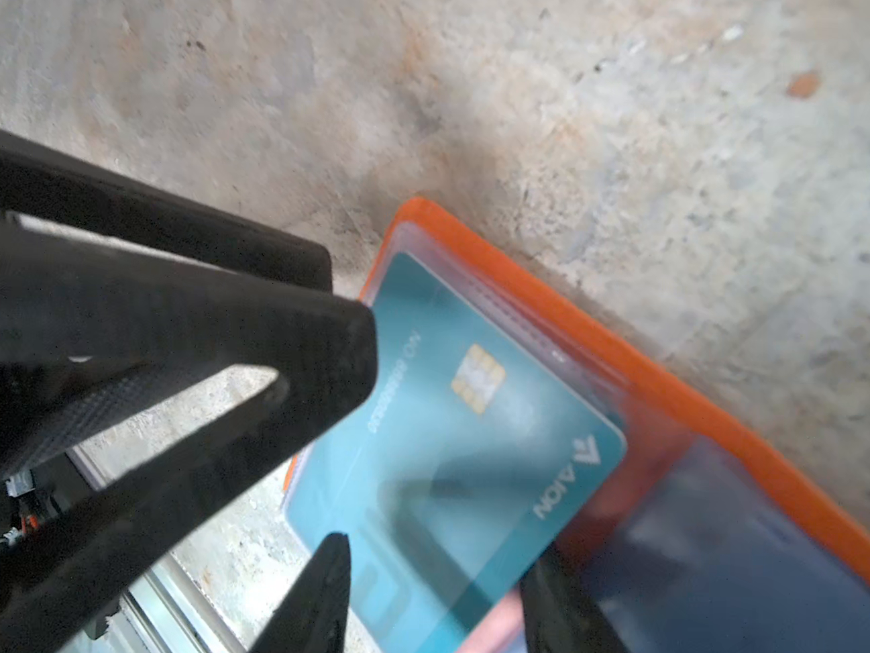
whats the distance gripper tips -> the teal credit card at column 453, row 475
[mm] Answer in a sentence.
The separation between the fingertips and the teal credit card at column 453, row 475 measures 20 mm.
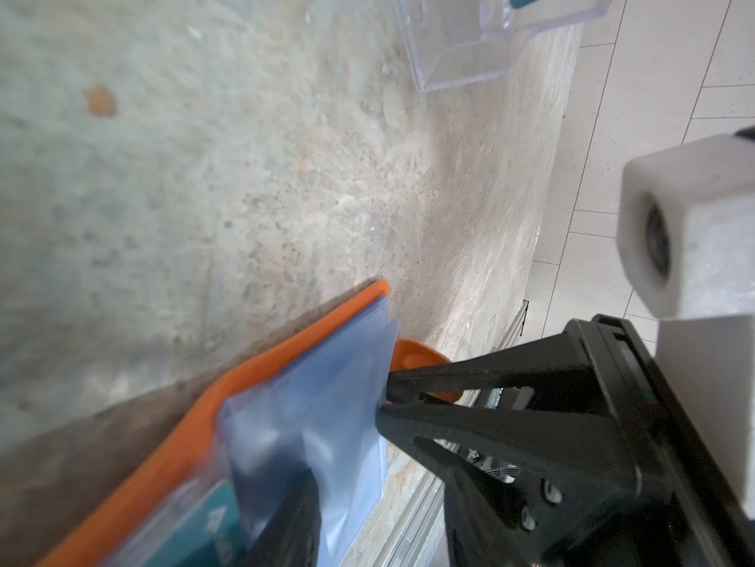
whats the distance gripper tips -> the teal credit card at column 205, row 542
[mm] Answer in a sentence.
The separation between the fingertips and the teal credit card at column 205, row 542 measures 46 mm.
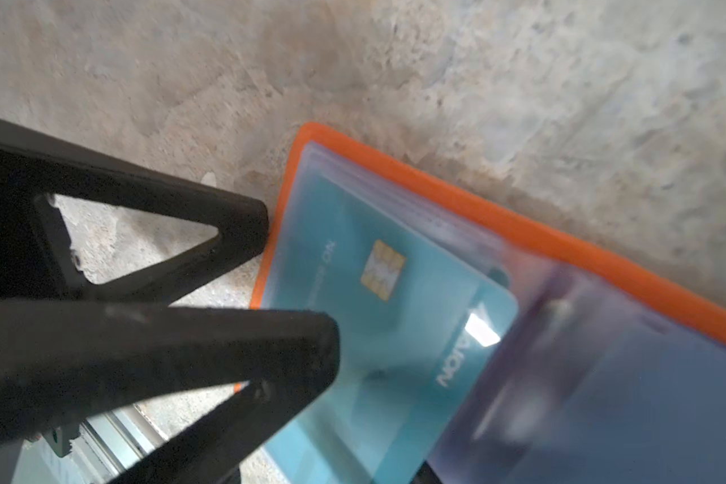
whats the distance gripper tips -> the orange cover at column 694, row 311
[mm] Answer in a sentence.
The separation between the fingertips and the orange cover at column 694, row 311 measures 85 mm.
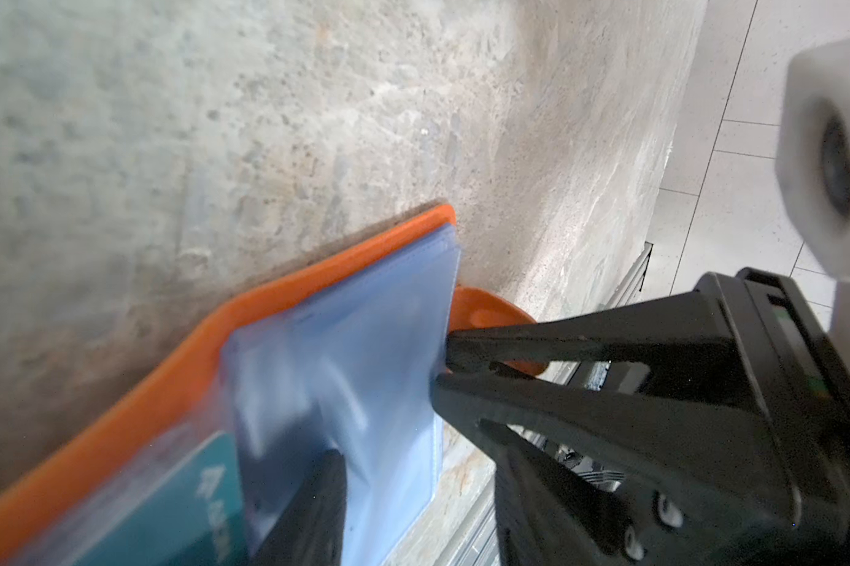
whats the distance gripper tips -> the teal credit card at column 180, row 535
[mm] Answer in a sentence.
The separation between the fingertips and the teal credit card at column 180, row 535 measures 47 mm.
